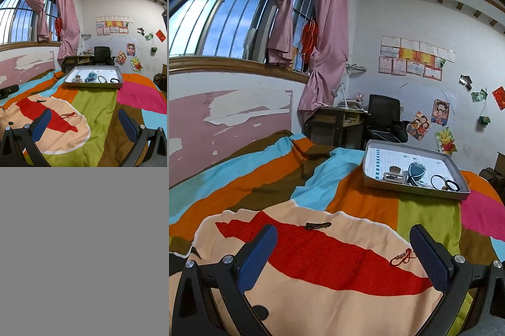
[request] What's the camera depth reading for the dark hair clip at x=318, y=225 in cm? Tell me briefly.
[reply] Depth: 32.0 centimetres.
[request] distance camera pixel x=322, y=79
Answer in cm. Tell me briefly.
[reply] Maybe 144.3 centimetres.
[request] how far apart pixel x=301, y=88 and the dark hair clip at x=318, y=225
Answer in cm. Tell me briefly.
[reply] It's about 122.3 centimetres.
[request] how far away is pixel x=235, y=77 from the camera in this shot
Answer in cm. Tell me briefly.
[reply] Close to 62.2 centimetres.
